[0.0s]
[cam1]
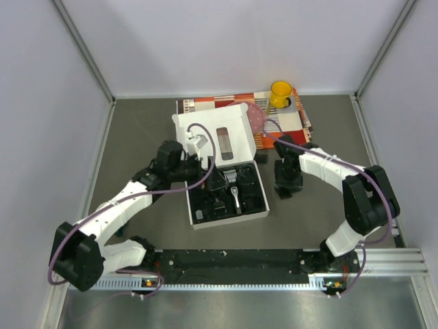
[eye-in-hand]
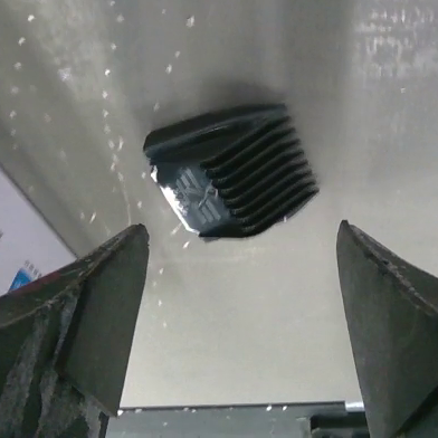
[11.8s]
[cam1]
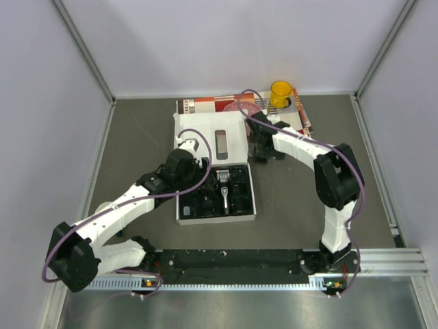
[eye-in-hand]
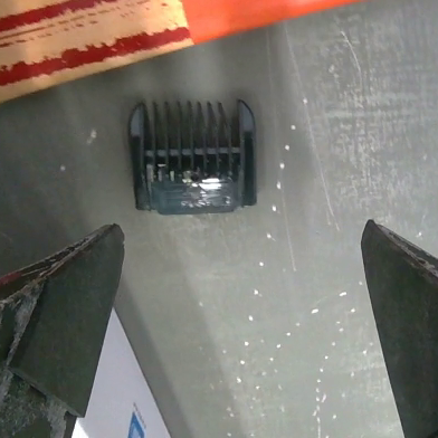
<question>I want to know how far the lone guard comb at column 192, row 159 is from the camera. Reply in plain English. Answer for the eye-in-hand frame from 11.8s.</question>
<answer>The image puts the lone guard comb at column 192, row 159 at a depth of 6.7 inches.</answer>
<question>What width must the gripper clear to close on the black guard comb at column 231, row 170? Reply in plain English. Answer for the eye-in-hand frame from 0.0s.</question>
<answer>To fit around the black guard comb at column 231, row 170, the fingers should spread 2.0 inches.</answer>
